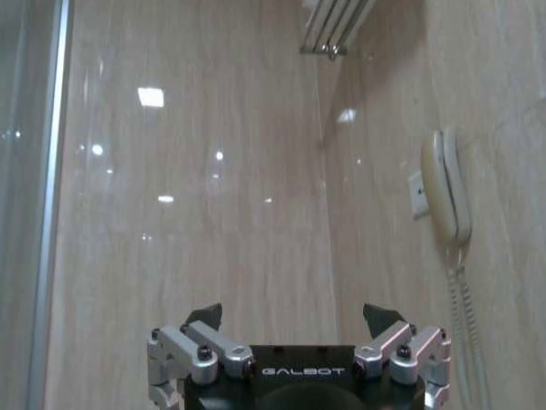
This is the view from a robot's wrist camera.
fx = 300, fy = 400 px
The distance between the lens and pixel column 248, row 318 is 1.176 m.
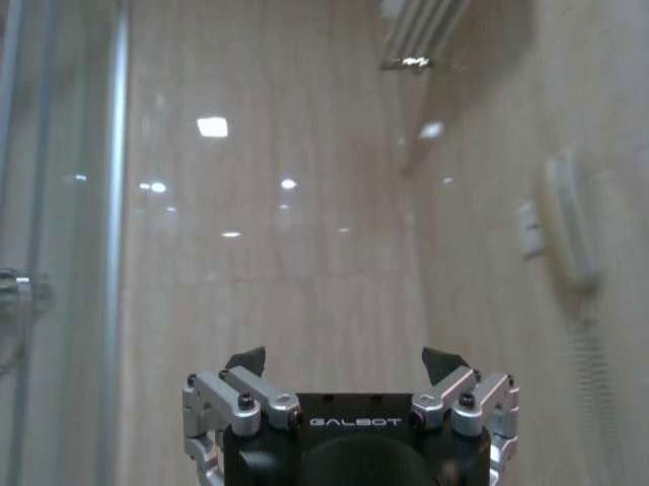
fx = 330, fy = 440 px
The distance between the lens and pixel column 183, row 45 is 1.269 m.
